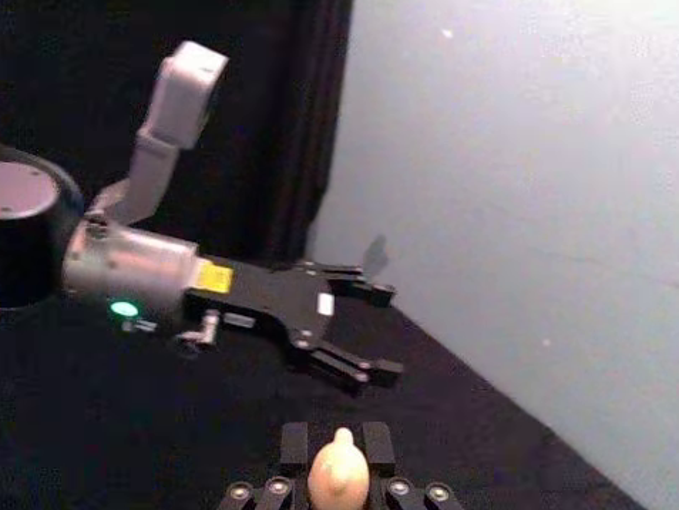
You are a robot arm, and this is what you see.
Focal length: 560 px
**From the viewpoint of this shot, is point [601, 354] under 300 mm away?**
No.

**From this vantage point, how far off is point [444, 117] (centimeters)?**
About 73.1 cm.

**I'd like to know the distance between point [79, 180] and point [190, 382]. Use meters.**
About 0.526 m.

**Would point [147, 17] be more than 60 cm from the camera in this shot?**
Yes.

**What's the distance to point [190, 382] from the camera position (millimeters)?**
About 514 mm.

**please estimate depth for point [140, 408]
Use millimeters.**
About 462 mm.

